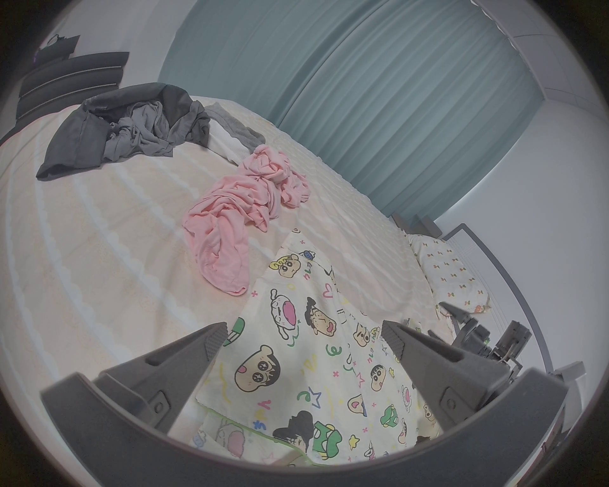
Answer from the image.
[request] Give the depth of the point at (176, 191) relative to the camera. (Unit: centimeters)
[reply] 22.9
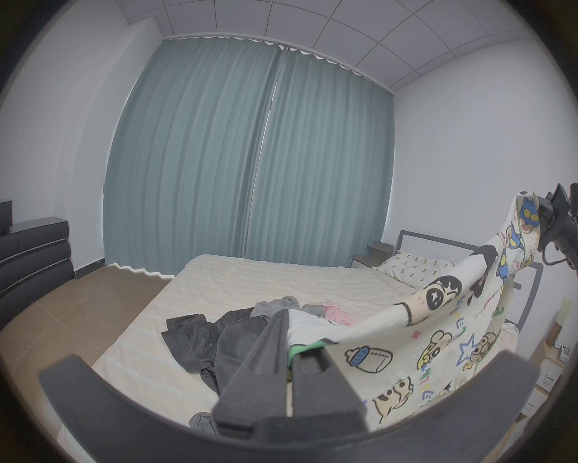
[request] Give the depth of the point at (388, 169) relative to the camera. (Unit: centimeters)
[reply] 171.2
